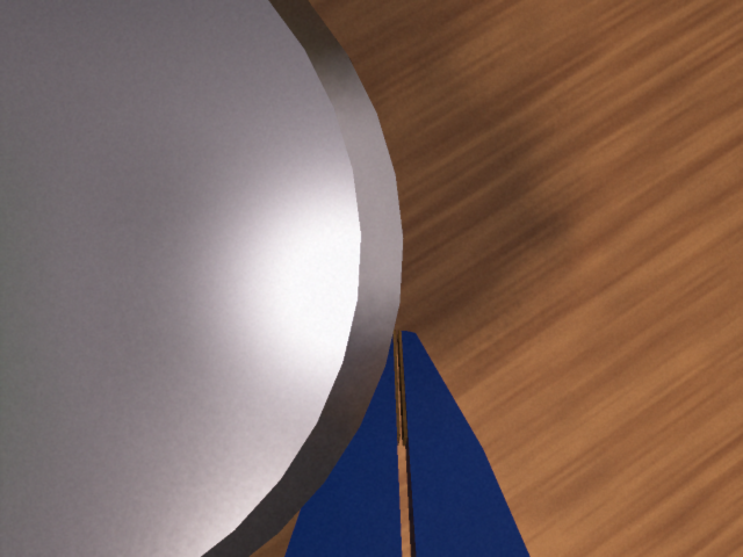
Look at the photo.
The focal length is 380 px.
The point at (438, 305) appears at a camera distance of 154 millimetres.
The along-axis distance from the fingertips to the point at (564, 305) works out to 36 millimetres.
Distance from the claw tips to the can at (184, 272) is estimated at 93 millimetres.
